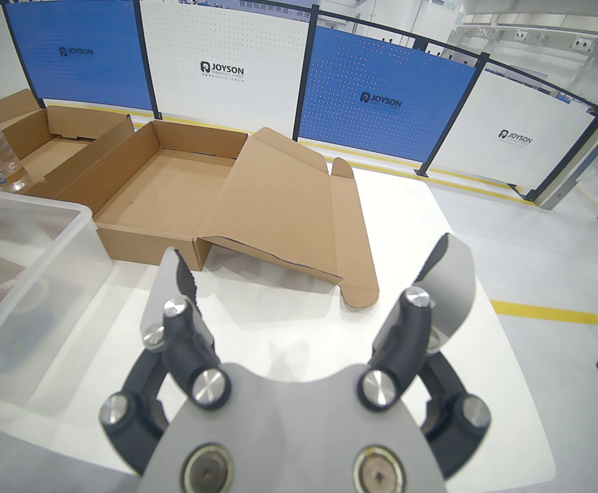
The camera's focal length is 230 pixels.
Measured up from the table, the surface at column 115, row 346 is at zero millimetres.
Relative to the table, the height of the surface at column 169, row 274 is one hundred ninety-two millimetres.
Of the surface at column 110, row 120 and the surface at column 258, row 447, the surface at column 110, row 120 is lower.
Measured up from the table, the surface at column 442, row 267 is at two hundred nineteen millimetres.
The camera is two hundred eighty-two millimetres above the table.
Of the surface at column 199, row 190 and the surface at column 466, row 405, the surface at column 199, row 190 is lower.
